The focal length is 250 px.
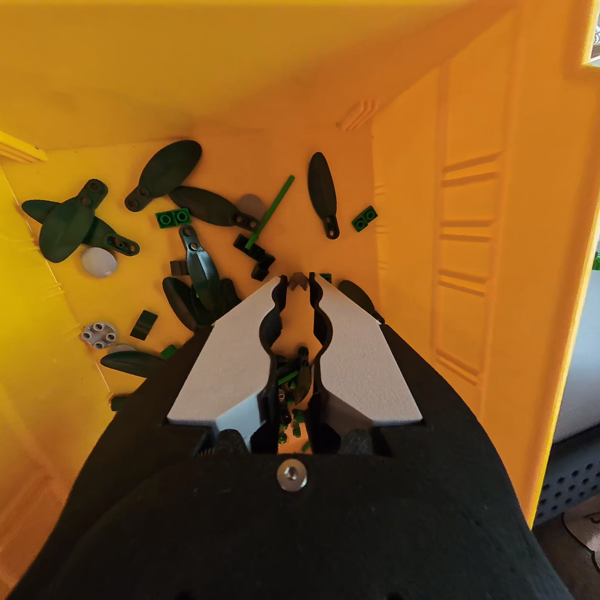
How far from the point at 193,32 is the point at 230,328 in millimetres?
86

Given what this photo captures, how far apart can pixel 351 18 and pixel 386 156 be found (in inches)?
3.10

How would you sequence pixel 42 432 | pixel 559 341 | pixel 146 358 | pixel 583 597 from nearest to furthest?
pixel 559 341, pixel 42 432, pixel 146 358, pixel 583 597

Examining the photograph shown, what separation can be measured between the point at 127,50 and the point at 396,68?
3.62 inches

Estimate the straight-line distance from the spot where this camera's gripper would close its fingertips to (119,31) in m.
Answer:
0.11

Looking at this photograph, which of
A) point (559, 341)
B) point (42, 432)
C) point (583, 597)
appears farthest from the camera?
point (583, 597)

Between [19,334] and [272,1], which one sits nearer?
[272,1]

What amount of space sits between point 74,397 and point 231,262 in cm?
10.5

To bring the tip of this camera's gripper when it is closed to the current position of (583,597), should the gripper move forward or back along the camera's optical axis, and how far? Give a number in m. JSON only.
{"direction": "forward", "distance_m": 0.145}

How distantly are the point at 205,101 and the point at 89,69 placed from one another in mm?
37

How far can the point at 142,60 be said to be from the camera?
0.237 feet

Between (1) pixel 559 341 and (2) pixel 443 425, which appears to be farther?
(1) pixel 559 341

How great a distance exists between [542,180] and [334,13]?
0.263 ft

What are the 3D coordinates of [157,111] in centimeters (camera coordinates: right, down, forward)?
(-5.6, -7.4, 9.8)

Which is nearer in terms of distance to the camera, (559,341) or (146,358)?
(559,341)

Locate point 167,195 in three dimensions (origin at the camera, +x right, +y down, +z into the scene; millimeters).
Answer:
(-69, -54, 131)

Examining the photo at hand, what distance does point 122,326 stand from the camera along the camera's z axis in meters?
0.14

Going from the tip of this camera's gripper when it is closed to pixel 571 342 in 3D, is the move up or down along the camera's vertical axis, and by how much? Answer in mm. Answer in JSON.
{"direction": "down", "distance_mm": 29}

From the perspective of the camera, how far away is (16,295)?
10.8 cm

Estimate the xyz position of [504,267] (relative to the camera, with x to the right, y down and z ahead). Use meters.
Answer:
(0.080, -0.013, 0.099)

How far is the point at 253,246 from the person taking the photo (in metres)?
0.14

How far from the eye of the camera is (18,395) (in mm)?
102

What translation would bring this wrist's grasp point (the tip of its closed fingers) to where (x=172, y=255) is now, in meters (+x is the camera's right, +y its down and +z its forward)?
(-0.070, -0.010, -0.014)

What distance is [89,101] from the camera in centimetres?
8.6

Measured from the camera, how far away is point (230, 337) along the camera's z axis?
3.56 inches

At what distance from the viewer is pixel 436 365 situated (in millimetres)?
145

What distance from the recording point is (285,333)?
0.558ft
